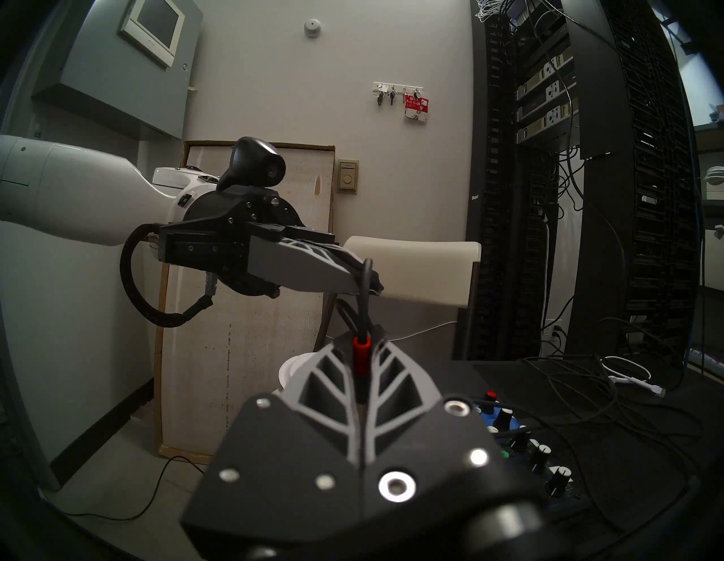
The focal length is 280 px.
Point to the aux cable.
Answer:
[361,354]

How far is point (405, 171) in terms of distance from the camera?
45.39 inches

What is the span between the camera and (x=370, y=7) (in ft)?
3.429

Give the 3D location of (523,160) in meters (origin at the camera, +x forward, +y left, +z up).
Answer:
(1.013, -0.659, 0.451)

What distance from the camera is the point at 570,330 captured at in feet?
1.841

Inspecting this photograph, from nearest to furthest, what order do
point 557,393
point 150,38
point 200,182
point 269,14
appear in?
point 200,182 < point 557,393 < point 150,38 < point 269,14

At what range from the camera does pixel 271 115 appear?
1089 millimetres

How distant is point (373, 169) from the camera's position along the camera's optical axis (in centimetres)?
114.4

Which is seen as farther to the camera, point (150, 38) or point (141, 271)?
point (141, 271)

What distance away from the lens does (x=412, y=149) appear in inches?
44.97

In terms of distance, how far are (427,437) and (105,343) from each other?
54.04 inches

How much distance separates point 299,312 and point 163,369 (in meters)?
0.568

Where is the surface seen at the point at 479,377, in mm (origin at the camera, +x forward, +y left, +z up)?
(369, -170, -145)

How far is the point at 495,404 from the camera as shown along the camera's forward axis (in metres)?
0.243

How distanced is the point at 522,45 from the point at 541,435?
1295mm

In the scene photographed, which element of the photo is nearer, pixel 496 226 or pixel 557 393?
pixel 557 393

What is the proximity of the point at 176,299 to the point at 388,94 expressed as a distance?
1191mm

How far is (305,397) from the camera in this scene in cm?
7.9
